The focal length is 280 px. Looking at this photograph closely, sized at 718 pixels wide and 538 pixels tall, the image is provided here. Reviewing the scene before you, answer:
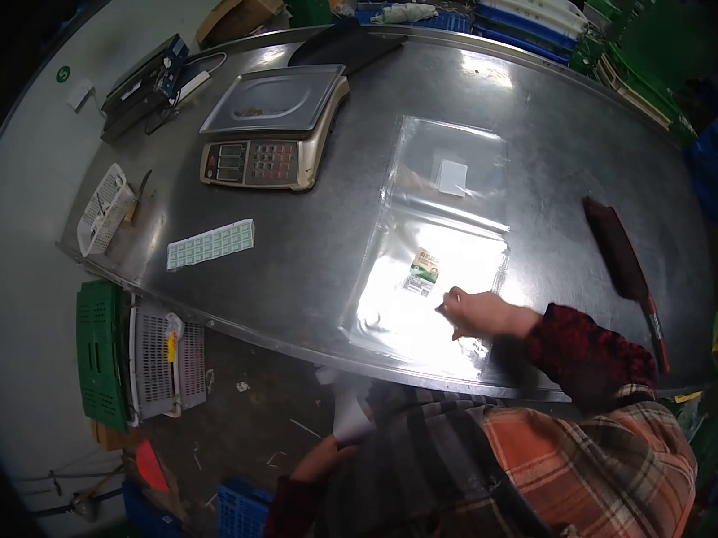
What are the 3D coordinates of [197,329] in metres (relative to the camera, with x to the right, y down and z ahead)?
(-0.883, 0.319, 1.284)

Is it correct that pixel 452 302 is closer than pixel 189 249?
Yes

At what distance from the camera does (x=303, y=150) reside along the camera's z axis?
1.768 ft

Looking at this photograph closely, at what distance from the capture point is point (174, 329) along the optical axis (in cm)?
105.4

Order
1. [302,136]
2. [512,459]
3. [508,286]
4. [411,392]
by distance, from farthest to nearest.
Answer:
[302,136] > [508,286] > [411,392] > [512,459]

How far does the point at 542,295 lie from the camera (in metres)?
0.464

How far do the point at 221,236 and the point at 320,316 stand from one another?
30.8 centimetres

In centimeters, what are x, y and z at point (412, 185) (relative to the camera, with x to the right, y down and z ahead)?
(11.1, -17.5, 55.4)

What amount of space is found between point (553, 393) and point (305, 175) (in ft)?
2.186

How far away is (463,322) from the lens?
427 millimetres

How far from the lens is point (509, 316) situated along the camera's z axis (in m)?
0.362

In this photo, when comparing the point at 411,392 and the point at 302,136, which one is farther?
the point at 302,136

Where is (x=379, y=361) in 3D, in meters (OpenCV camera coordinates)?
(0.035, 0.165, 0.472)

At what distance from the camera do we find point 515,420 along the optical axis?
20.4 cm

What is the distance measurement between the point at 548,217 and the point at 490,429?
50.4 centimetres

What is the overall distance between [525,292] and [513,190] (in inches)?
9.17

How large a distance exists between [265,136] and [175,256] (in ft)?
1.215

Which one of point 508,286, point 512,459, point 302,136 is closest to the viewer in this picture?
point 512,459

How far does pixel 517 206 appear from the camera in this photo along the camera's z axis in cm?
51.8

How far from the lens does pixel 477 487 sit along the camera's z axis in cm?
14.8

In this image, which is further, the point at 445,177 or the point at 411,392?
the point at 445,177

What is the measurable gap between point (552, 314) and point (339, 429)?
1.147ft

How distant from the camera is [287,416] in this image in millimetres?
1156
